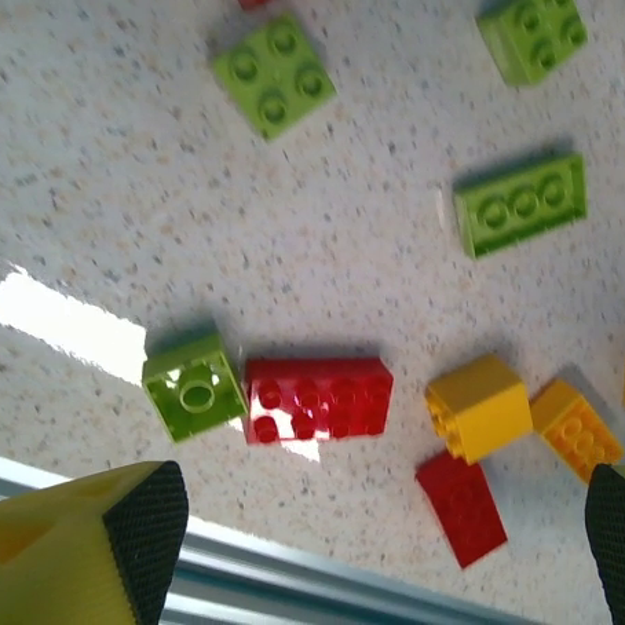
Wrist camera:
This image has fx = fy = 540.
Query: Where would you grab the green square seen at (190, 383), its left or right side, to pull it in toward the middle of the image?
Result: right
Query: If some code reports x(the square yellow brick seen at (478, 404)) > x(the green square) for this photo, which way across the image, right or left, does its x-axis run?
Result: right
Query: Sorting by position in the frame with the highest in the image listed first, which of the green brick seen at (273, 75) or the square yellow brick seen at (478, 404) comes first?
Result: the green brick
Query: If the camera image is displayed rotated a half-turn, which side, left or right, would the green brick seen at (273, 75) be on relative to the square yellow brick seen at (478, 404)?
Result: right
